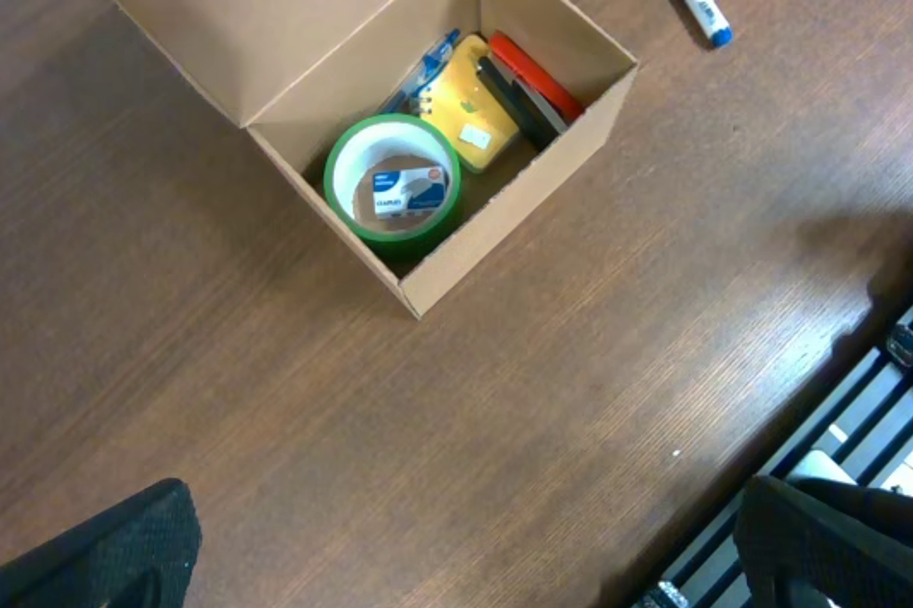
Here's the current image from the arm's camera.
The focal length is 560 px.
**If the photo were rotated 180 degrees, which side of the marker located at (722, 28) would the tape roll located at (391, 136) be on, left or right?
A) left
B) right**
B) right

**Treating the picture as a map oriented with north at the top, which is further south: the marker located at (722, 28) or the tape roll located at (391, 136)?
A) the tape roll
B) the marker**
A) the tape roll

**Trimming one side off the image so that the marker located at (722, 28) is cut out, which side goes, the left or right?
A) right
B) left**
A) right

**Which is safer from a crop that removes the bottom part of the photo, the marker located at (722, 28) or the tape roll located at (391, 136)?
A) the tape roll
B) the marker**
B) the marker

